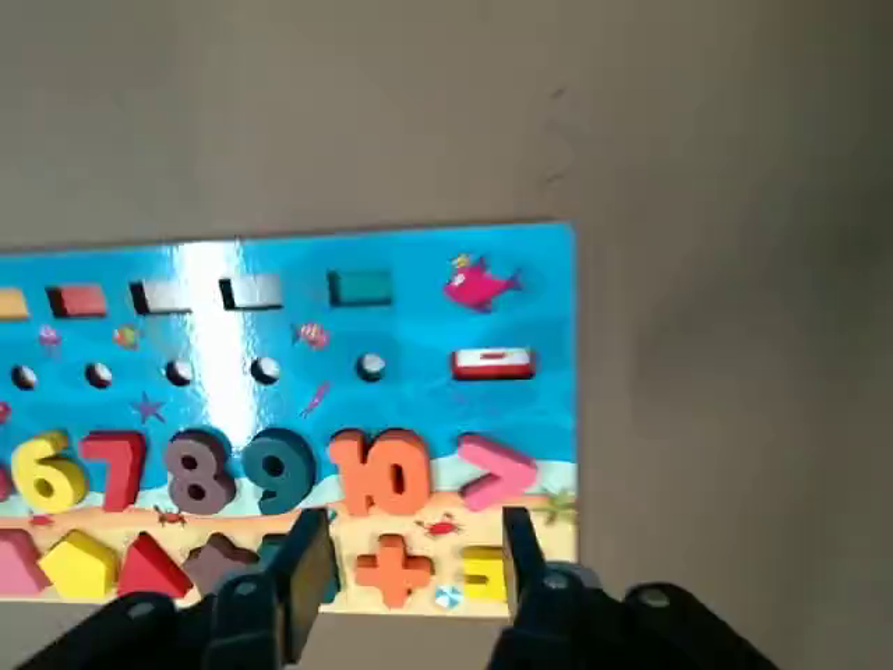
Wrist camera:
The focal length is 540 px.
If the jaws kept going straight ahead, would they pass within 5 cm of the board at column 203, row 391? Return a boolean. False
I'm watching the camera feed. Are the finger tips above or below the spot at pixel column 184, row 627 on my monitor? Above
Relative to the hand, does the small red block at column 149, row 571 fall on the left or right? left
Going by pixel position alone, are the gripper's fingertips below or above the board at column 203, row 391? Below
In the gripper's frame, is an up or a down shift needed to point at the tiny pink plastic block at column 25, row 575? down
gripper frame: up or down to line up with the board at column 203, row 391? up
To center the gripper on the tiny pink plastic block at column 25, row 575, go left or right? left
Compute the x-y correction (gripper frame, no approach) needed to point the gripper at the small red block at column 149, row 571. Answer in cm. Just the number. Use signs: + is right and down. (-13.4, 6.8)
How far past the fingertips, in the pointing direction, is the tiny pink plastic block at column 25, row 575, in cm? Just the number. 10.3
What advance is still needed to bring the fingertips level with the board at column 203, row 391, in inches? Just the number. 3.0
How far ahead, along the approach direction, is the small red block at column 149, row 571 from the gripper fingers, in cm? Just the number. 9.2
